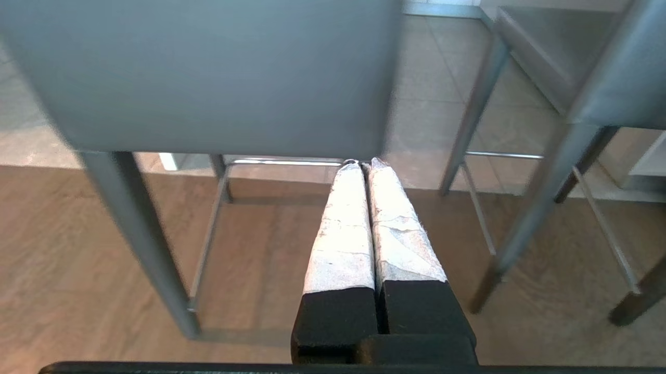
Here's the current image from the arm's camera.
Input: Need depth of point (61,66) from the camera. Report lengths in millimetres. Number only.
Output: 309
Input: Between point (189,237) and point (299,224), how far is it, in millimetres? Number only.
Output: 308
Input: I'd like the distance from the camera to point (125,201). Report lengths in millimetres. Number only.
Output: 447
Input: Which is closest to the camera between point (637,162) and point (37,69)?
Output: point (37,69)
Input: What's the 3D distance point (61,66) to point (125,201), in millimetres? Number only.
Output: 191
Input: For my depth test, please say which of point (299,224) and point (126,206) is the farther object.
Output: point (299,224)
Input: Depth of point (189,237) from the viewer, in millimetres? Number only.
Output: 943
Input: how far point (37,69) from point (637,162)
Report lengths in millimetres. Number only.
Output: 1368
